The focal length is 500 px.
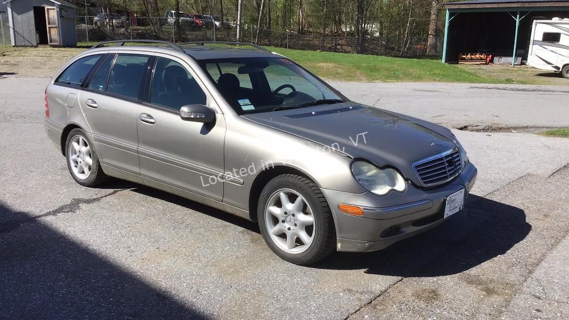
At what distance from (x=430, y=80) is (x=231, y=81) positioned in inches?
761

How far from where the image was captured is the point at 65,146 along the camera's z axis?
5.88 meters

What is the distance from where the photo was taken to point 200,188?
445cm

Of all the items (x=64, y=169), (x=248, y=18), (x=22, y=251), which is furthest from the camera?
(x=248, y=18)

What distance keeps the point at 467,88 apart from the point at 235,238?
653 inches

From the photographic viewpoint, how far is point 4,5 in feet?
99.9

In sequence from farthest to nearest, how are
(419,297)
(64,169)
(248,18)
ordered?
(248,18), (64,169), (419,297)

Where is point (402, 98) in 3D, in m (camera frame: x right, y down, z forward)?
(3.63, -1.92, 15.40)

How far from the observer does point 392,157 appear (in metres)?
3.72

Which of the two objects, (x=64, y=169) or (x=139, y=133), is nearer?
(x=139, y=133)

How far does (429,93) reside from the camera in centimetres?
1711

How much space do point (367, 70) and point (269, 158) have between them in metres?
21.1

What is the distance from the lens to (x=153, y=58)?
4.98m

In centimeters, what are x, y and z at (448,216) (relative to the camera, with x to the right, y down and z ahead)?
(129, 45, 392)

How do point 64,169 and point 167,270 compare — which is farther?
point 64,169

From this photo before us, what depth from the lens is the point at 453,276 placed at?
3.73 metres

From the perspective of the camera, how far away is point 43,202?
17.3 ft

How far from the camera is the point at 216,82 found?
4.51m

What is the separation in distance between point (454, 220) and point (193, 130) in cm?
267

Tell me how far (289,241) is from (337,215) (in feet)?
1.77

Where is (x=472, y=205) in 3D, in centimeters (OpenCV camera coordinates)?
(199, 49, 529)

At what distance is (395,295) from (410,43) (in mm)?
46222

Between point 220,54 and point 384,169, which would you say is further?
point 220,54
